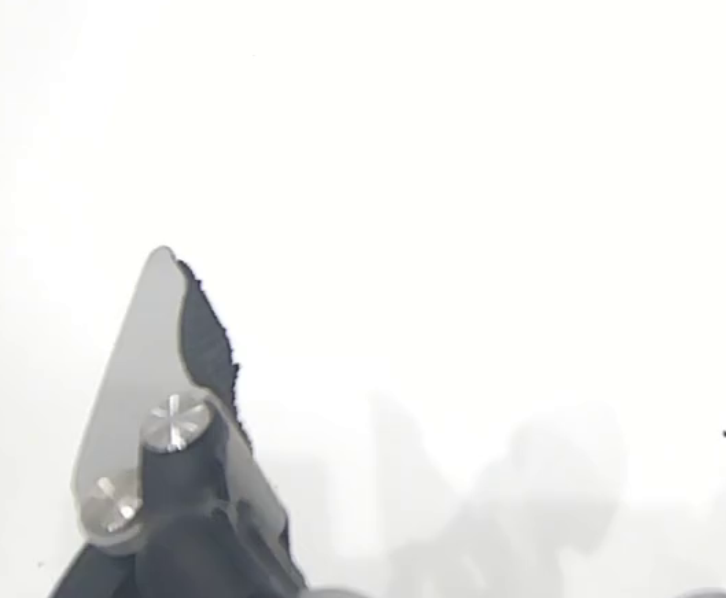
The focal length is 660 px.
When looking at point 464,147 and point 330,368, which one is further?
point 464,147

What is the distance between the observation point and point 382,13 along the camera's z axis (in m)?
0.301

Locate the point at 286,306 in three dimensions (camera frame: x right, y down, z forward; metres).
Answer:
(-0.025, 0.002, 0.237)

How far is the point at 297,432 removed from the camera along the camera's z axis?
0.217 meters

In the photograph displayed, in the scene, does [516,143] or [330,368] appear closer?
[330,368]

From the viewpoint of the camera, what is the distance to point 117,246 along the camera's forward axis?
0.821ft

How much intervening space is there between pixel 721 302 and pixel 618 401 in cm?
6.0

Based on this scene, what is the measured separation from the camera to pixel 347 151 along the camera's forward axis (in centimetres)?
26.6

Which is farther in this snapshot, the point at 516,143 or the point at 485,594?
the point at 516,143

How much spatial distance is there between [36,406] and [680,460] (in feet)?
0.656

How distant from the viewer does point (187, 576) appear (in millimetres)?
77

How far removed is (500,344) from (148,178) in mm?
143

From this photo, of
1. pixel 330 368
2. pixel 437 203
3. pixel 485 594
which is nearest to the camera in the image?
pixel 485 594

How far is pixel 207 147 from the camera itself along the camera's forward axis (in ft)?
0.880

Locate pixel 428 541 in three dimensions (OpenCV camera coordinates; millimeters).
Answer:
(20, 70, 200)

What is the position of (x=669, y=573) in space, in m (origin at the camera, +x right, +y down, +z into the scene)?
(0.090, 0.083, 0.190)

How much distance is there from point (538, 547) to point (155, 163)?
192mm

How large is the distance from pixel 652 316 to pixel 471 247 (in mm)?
72

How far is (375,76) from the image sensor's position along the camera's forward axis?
284mm

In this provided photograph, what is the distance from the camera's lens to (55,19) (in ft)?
0.988

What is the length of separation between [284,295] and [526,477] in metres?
0.101

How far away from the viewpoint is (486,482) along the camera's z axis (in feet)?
0.676

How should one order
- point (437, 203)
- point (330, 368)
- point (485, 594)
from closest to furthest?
point (485, 594), point (330, 368), point (437, 203)
